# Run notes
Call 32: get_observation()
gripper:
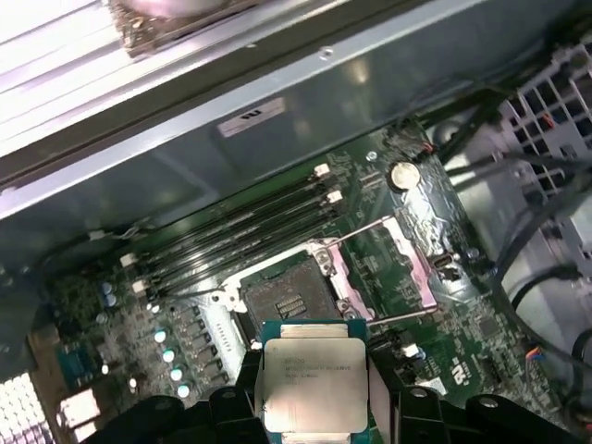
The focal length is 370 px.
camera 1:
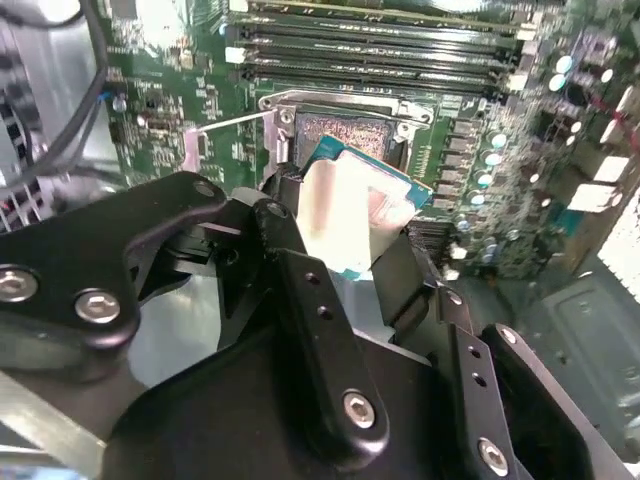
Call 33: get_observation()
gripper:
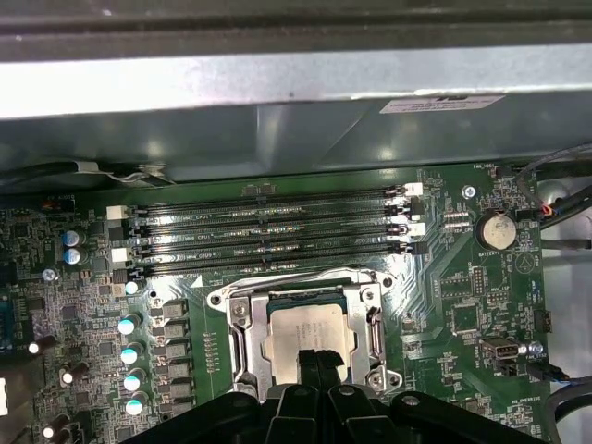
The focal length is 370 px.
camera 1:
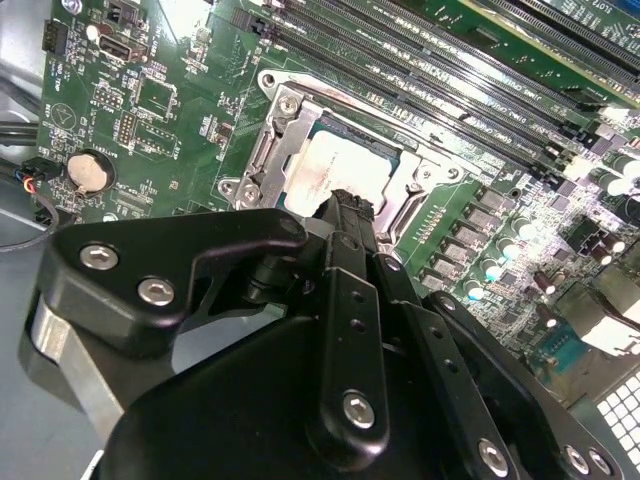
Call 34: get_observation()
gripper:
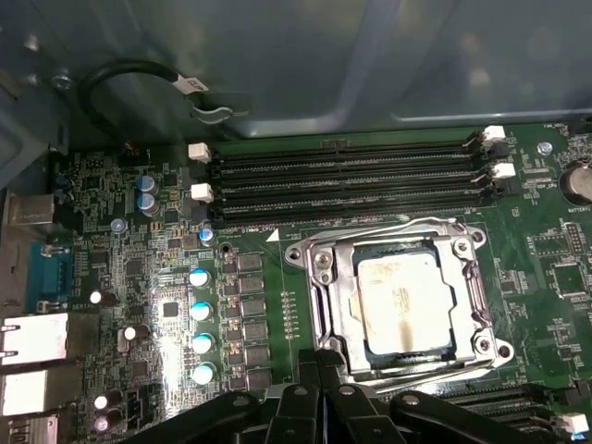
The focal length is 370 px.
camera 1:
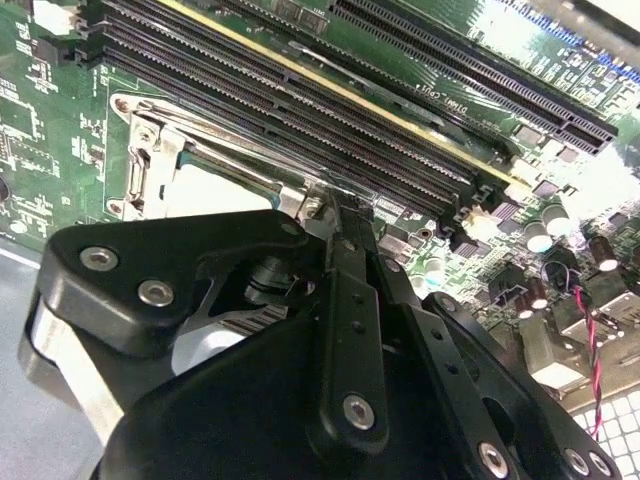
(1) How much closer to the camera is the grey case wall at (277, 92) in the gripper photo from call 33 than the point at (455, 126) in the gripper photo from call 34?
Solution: 153 millimeters.
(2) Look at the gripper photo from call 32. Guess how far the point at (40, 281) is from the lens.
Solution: Around 231 millimeters.
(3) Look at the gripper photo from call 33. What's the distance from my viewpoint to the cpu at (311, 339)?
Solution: Around 192 millimeters.
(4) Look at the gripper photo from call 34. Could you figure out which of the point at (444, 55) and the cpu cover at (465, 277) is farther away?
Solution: The cpu cover at (465, 277).
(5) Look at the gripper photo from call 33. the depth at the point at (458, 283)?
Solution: Around 209 millimeters.
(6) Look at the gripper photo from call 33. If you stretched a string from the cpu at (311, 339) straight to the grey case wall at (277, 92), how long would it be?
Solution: Around 164 millimeters.
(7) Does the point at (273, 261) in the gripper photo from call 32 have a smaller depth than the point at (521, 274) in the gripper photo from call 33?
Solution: No.
